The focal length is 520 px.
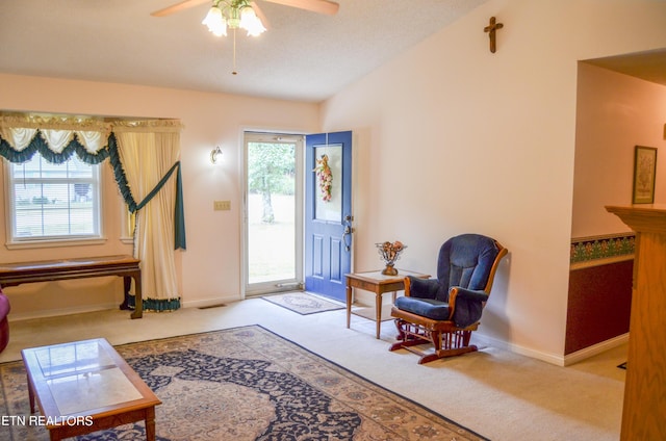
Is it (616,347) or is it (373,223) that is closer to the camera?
(616,347)

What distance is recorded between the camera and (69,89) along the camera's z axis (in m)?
5.09

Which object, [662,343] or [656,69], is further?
[656,69]

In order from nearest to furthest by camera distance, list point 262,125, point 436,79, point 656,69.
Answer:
1. point 656,69
2. point 436,79
3. point 262,125

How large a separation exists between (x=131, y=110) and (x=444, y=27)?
327 cm

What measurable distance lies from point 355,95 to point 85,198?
3.19 metres

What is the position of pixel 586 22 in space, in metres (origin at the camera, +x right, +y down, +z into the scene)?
(1.86, -1.45, 3.79)

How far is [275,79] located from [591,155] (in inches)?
129

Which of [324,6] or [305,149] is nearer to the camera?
[324,6]

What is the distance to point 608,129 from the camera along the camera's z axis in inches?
166

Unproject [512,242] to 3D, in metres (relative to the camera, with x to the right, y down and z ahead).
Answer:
(1.51, 0.19, 4.36)

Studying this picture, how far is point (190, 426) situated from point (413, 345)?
2.11m

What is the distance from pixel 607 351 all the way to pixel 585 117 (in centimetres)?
199

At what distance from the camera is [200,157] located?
583 centimetres

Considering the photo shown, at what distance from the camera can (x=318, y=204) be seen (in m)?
6.41

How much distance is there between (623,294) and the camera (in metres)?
4.59

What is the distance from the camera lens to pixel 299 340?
461cm

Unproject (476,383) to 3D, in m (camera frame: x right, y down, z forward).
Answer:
(1.01, 1.15, 3.66)

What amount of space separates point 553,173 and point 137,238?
4159 millimetres

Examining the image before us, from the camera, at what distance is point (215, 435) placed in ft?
9.47

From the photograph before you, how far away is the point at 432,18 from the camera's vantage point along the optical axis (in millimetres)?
4609

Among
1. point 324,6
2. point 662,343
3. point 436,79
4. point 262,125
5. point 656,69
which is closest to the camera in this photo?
point 662,343

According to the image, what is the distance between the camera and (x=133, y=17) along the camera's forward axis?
4113mm
